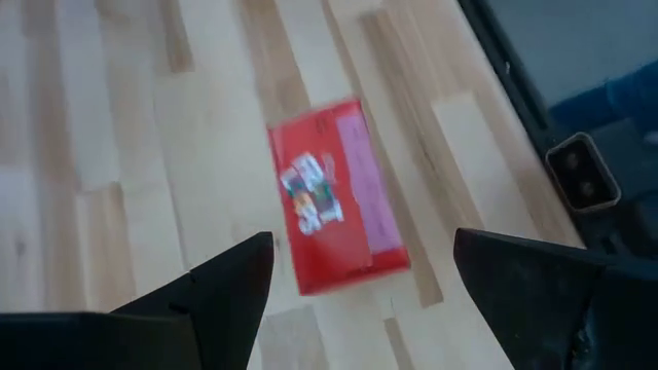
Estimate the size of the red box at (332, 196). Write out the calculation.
Physical size ≈ 7.3 cm
Endpoints: (309, 113), (356, 281)
Apparent size = √((356 - 309)² + (281 - 113)²) = 174 px
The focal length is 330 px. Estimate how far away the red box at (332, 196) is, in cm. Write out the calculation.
Distance = focal length · physical size / apparent size = 330 · 7.3 / 174 = 13.8 cm
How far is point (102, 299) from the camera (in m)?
0.272
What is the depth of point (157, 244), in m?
0.278
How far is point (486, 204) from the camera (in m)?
0.250
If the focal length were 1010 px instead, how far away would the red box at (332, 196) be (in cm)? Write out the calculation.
Distance = focal length · physical size / apparent size = 1010 · 7.3 / 174 = 42.4 cm
